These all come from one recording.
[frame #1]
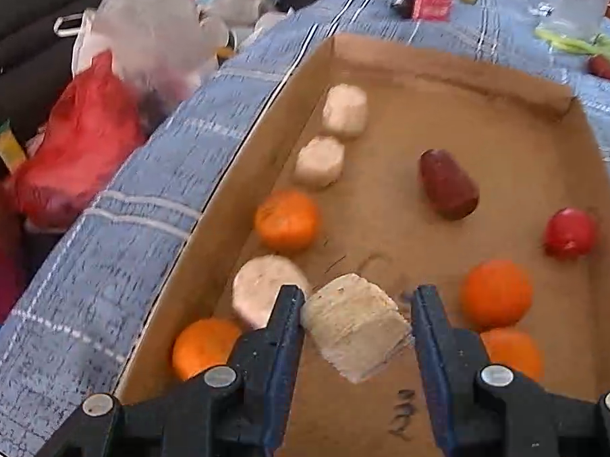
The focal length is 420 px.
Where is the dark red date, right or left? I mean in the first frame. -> right
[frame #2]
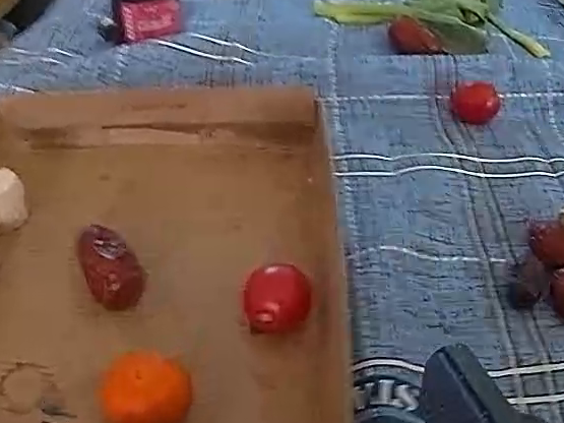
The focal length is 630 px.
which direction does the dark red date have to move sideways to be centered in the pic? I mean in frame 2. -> right
